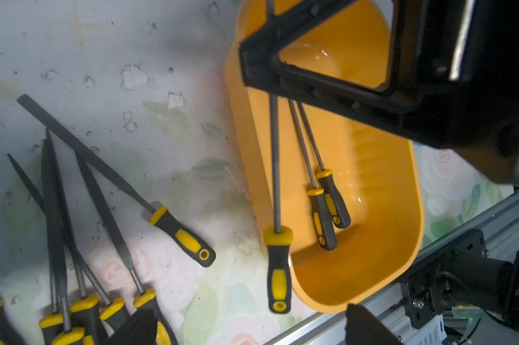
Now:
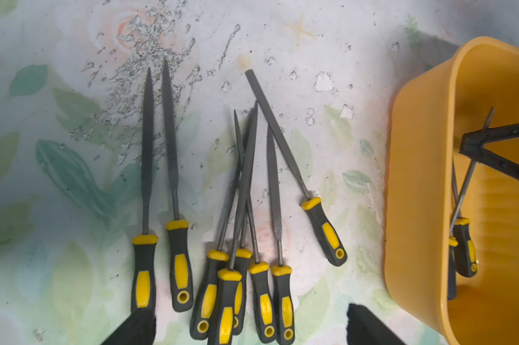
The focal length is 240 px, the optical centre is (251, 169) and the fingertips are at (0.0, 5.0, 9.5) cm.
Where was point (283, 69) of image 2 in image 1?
[72, 79]
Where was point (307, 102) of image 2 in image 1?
[119, 106]
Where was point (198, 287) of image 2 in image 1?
out of view
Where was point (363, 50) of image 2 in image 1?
[173, 24]
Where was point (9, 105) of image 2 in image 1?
out of view
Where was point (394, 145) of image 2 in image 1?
[235, 118]
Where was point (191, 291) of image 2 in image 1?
out of view
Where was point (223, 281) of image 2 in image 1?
out of view
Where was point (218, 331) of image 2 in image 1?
out of view
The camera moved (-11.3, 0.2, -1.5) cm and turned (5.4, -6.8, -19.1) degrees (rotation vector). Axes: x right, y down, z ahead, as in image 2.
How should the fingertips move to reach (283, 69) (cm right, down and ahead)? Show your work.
Match in image 1: (72, 79)
Lens distortion: small
Without the rotation = (72, 79) rotated by (-5.4, 6.8, 19.1) degrees = (149, 66)
Disparity in x = 149 - 283 = -134 px
Pixels from centre = 149 - 251 = -102 px
Depth = (focal length · move right - pixels from centre · move ahead) / disparity = (240 · (-11.3) - (-102) · (-1.5)) / (-134) = (-2712 - 153) / (-134) = -2865 / (-134) = 21.4 cm
Right of the camera ≈ 2.9 cm
Down from the camera ≈ -8.4 cm
From the fingertips = (right, down, depth) - fingertips = (2.9, -8.4, 21.4) - (0.0, 5.0, 9.5) = (2.9, -13.4, 11.9) cm
Between the fingers? no
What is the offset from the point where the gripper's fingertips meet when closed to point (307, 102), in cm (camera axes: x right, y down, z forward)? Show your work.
Match in image 1: (119, 106)
Lens distortion: small
Without the rotation = (119, 106) rotated by (-5.4, 6.8, 19.1) degrees = (178, 100)
Disparity in x = 178 - 307 = -129 px
Pixels from centre = 178 - 251 = -73 px
Depth = (focal length · move right - pixels from centre · move ahead) / disparity = (240 · (-11.3) - (-73) · (-1.5)) / (-129) = (-2712 - 109.5) / (-129) = -2821.5 / (-129) = 21.9 cm
Right of the camera ≈ 5.1 cm
Down from the camera ≈ -5.8 cm
From the fingertips = (right, down, depth) - fingertips = (5.1, -5.8, 21.9) - (0.0, 5.0, 9.5) = (5.1, -10.8, 12.4) cm
Between the fingers? no
